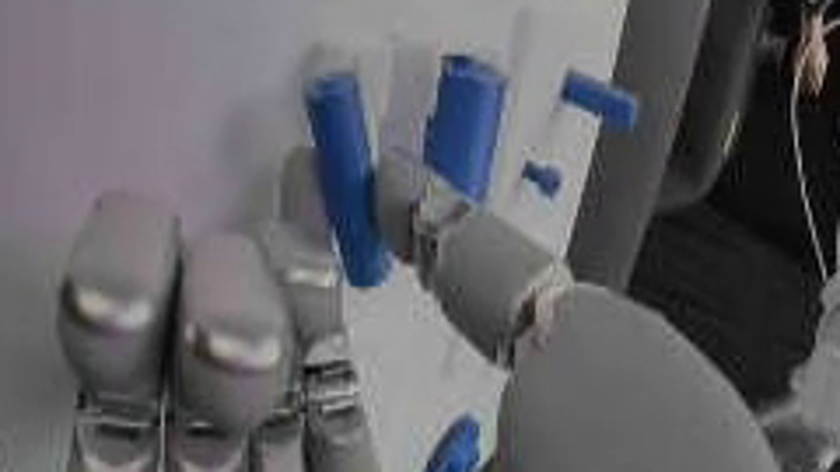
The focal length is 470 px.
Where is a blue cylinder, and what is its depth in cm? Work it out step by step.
Position in the image: (463, 127)
Opposite edges: (427, 120), (500, 133)
Apparent size = sqrt((500 - 427)^2 + (133 - 120)^2) = 74 px
Actual size ≈ 2.5 cm
Depth = focal length * actual size / apparent size = 470 * 2.5 / 74 = 15.9 cm
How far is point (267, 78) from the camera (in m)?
0.119
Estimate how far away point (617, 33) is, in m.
0.292
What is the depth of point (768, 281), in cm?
210.6
